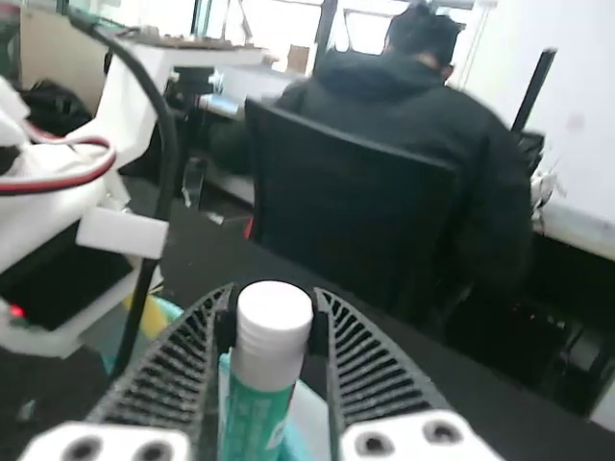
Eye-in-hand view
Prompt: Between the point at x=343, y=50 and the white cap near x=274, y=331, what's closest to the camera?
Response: The white cap near x=274, y=331 is in front.

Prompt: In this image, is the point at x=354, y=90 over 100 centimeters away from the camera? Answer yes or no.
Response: No

